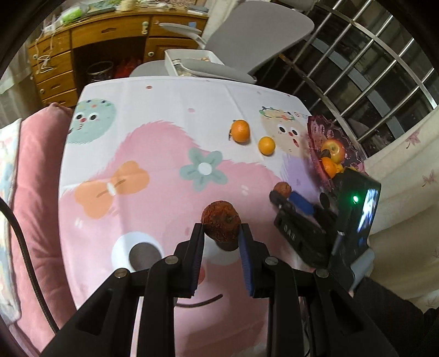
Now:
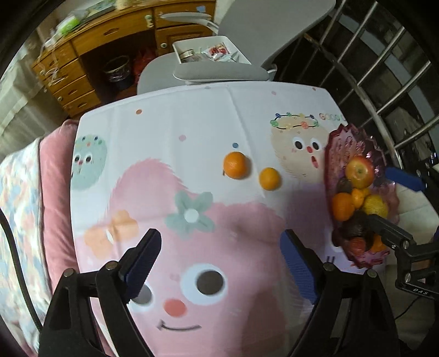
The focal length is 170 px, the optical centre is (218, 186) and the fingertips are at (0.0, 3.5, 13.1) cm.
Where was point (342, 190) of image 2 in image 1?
[325, 156]
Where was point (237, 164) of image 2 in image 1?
[243, 129]
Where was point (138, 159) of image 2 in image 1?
[150, 120]
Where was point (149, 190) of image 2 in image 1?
[162, 145]
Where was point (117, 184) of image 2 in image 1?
[126, 138]
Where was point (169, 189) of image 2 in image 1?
[183, 146]
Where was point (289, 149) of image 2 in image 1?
[276, 131]
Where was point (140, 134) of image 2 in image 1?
[151, 102]
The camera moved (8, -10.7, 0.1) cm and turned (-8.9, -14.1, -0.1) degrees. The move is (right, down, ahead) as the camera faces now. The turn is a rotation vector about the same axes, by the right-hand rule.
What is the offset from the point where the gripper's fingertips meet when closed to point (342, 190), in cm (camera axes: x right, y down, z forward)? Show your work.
In image 1: (325, 156)
Lens distortion: too large to triangulate
Estimated depth: about 22.4 cm
Right of the camera: about 20.2 cm
Down from the camera: about 0.7 cm
Offset = (right, down, depth) - fingertips = (20.2, 0.7, 22.4) - (0.0, 3.5, 13.1) = (20.2, -2.8, 9.3) cm
Would the fingertips close on that exact spot? no
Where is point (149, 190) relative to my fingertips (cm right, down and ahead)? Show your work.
In image 1: (162, 145)
Lens distortion: small
With the camera's turn undone = (162, 145) rotated by (8.9, 14.1, 0.1) degrees = (204, 118)
Shift in y = 118 - 190 = -72 px
Pixels from centre = 118 - 186 = -68 px
Depth = (focal length * move down - pixels from centre * move ahead) / shift = (170 * (-10.7) - (-68) * 0.1) / (-72) = (-1819 - (-6.8)) / (-72) = -1812.2 / (-72) = 25.2 cm
Right of the camera: about -10.9 cm
Down from the camera: about 0.6 cm
Offset = (right, down, depth) - fingertips = (-10.9, 0.6, 25.2) - (0.0, 3.5, 13.1) = (-10.9, -2.9, 12.1) cm
Would the fingertips close on that exact spot? no
